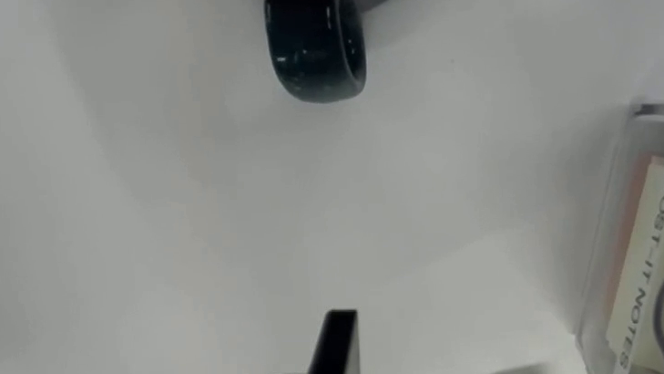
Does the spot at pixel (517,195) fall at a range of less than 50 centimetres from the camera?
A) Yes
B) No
A) Yes
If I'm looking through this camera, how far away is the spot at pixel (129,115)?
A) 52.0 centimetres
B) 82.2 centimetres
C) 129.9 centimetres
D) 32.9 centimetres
D) 32.9 centimetres
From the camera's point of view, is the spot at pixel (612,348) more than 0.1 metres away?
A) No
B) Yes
B) Yes
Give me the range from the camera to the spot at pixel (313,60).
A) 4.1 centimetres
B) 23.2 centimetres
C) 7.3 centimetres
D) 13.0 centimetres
B) 23.2 centimetres
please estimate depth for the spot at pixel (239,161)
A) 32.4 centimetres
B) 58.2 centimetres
A) 32.4 centimetres
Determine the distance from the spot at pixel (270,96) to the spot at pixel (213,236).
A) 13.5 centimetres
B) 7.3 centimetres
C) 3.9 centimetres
B) 7.3 centimetres
